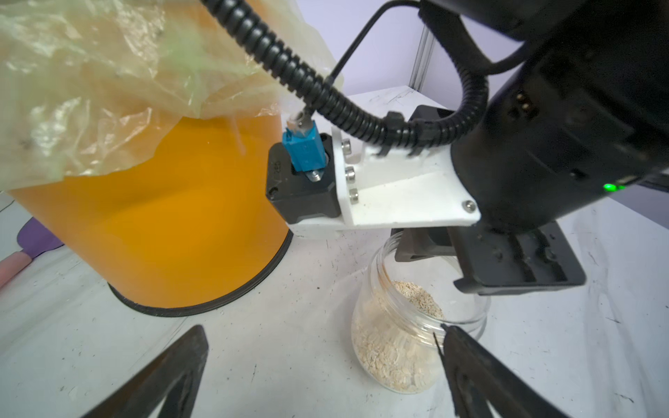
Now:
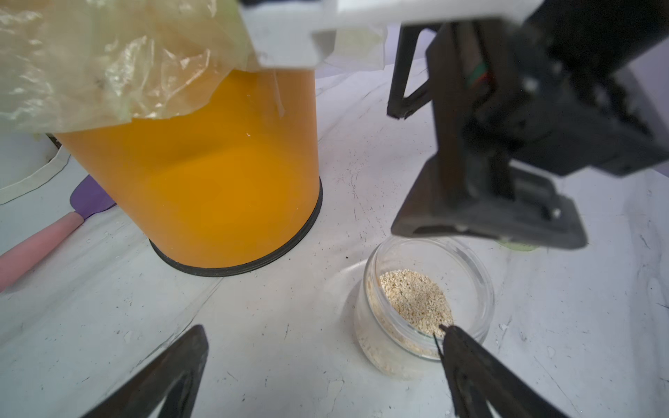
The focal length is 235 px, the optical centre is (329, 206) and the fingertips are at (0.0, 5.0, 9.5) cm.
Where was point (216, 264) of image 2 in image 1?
[179, 303]
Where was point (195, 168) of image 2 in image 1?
[150, 210]
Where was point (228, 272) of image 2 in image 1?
[192, 311]
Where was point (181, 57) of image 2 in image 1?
[121, 116]
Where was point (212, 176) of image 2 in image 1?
[169, 217]
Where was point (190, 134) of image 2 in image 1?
[142, 178]
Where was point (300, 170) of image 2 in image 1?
[267, 203]
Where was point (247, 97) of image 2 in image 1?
[204, 140]
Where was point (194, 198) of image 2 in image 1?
[150, 239]
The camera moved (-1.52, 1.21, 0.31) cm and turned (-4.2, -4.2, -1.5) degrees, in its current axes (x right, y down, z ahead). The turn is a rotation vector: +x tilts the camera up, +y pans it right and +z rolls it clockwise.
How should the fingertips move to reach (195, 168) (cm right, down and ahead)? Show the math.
In image 1: (150, 210)
Lens distortion: small, but non-square pixels can throw off triangulation
Depth by eye ≈ 15.9 cm
Right of the camera ≈ -9.0 cm
Down from the camera ≈ -2.4 cm
From the fingertips = (right, down, depth) − fingertips = (-9.0, -2.4, 15.9) − (0.0, 5.0, 9.5) = (-9.0, -7.4, 6.4) cm
Between the fingers? no
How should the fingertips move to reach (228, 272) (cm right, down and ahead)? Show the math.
In image 1: (192, 311)
Lens distortion: small
Corrected for the turn = (192, 311) rotated by (4.2, 4.2, 1.5) degrees = (215, 284)
Disparity in x = 215 − 228 = -13 px
Pixels from centre = 215 − 329 = -114 px
Depth = (focal length × move right − pixels from centre × move ahead) ÷ disparity = (235 × (-1.52) − (-114) × 0.31) ÷ (-13) = (-357.2 − (-35.34)) ÷ (-13) = -321.86 ÷ (-13) = 24.8 cm
Right of the camera ≈ -10.6 cm
Down from the camera ≈ 6.6 cm
From the fingertips = (right, down, depth) − fingertips = (-10.6, 6.6, 24.8) − (0.0, 5.0, 9.5) = (-10.6, 1.6, 15.3) cm
Between the fingers? no
